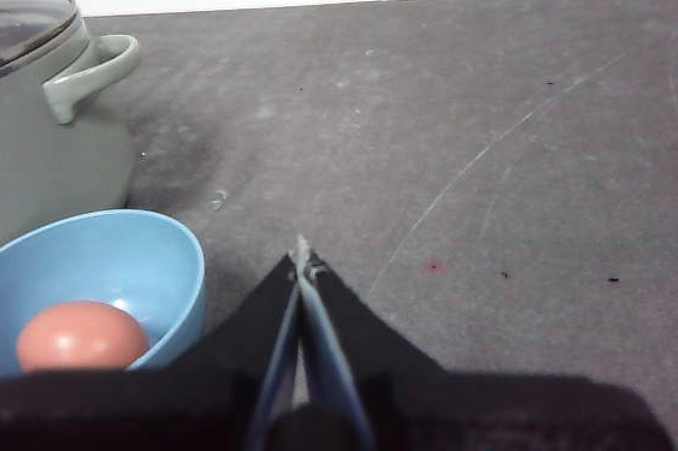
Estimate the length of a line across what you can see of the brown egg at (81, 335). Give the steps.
Physical size ≈ 5.6 cm
Endpoints: (19, 338), (145, 332)
Size in pixels = sqrt((145 - 19)^2 + (338 - 332)^2) = 126 px
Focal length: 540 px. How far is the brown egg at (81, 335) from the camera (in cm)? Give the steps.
Distance = focal length * physical size / size in pixels = 540 * 5.6 / 126 = 24.0 cm
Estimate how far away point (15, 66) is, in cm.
26.9
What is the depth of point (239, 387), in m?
0.061
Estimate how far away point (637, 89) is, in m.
0.456
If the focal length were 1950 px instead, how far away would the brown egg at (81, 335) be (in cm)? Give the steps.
Distance = focal length * physical size / size in pixels = 1950 * 5.6 / 126 = 86.7 cm
